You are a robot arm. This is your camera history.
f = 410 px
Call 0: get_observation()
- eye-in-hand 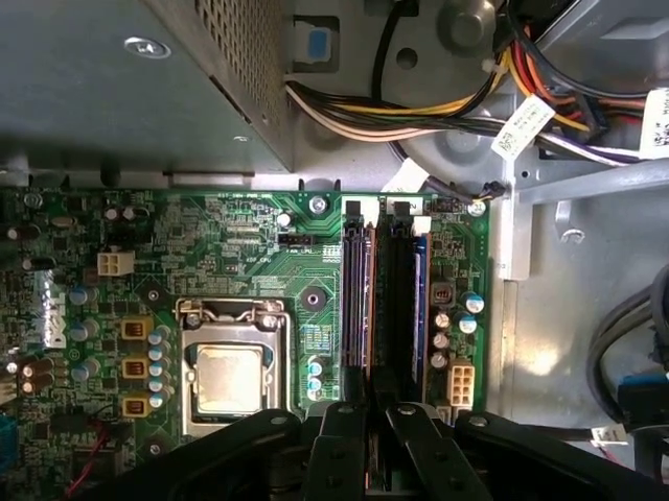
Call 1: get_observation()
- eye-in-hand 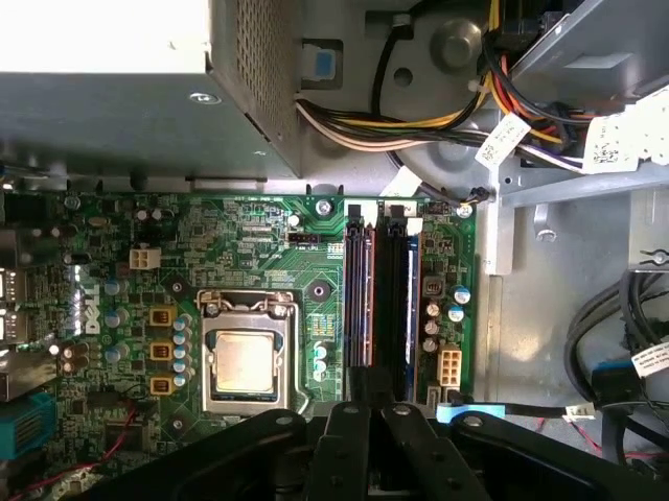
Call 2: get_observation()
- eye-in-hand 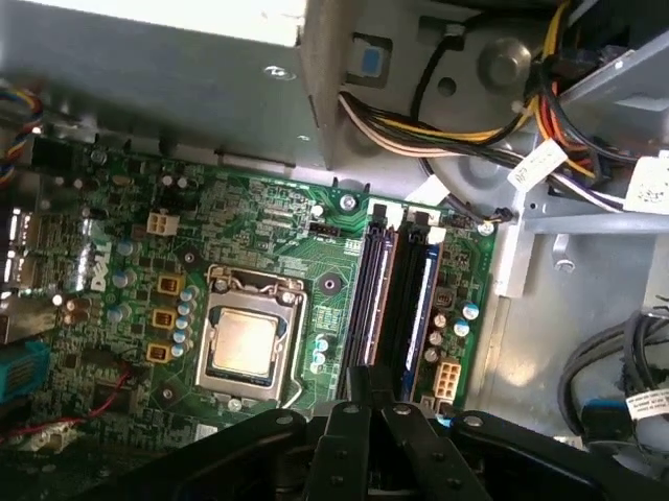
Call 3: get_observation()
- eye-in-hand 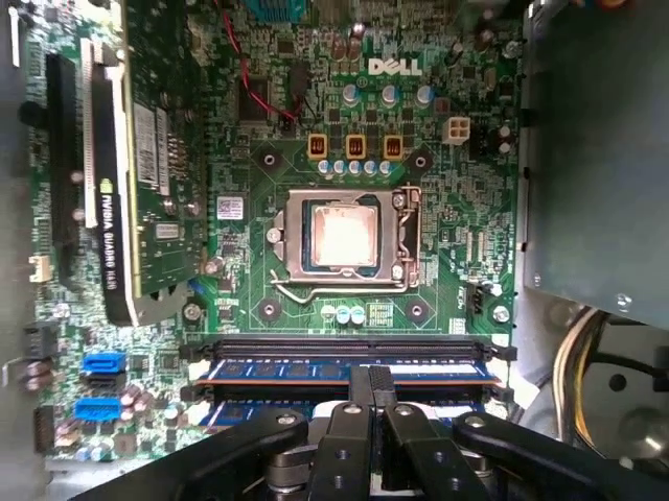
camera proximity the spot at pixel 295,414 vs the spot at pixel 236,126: spot at pixel 295,414
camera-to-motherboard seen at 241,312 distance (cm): 21.0
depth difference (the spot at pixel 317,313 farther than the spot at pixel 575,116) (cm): 3.7
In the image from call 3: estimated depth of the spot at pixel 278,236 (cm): 20.5
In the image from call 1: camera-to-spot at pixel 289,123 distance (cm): 17.3
